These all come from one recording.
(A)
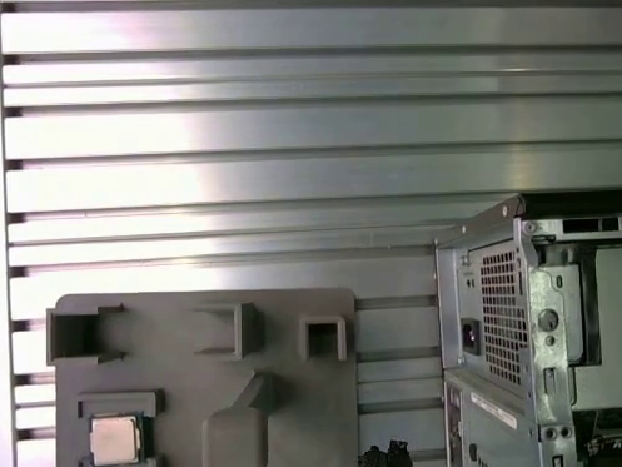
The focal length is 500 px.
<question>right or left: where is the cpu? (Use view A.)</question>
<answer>Left</answer>
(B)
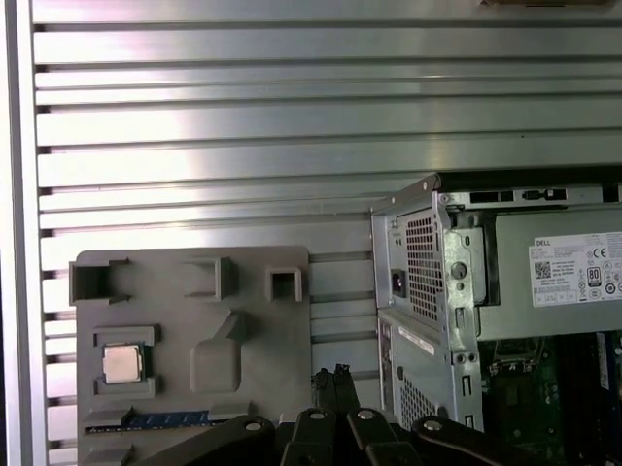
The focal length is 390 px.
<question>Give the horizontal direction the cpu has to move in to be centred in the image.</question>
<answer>Right</answer>
